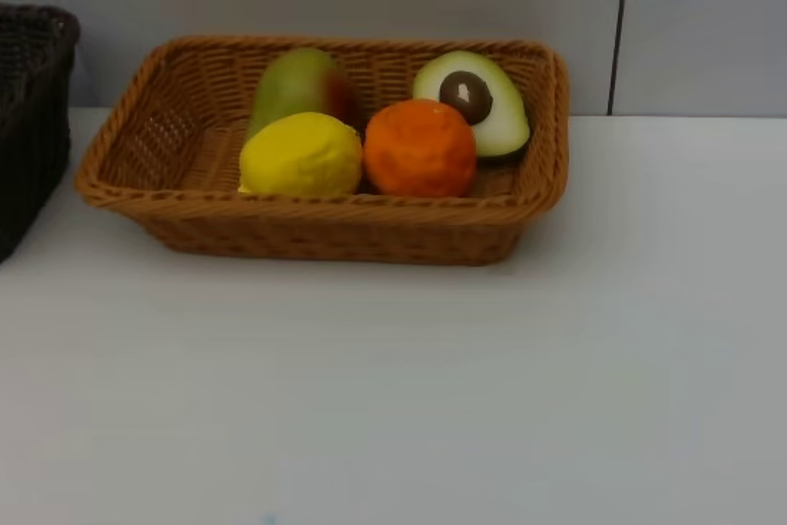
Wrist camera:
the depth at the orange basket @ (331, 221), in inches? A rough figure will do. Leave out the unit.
20
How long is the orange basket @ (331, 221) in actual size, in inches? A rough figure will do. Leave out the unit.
12
